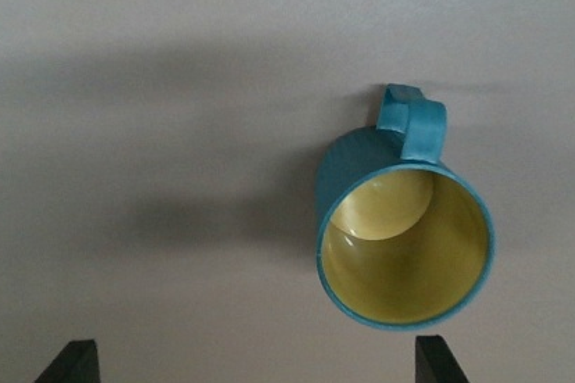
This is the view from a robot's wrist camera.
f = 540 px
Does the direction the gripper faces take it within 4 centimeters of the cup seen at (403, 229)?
nope
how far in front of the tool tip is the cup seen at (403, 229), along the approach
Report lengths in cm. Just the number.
16.3
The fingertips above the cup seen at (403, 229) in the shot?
nope
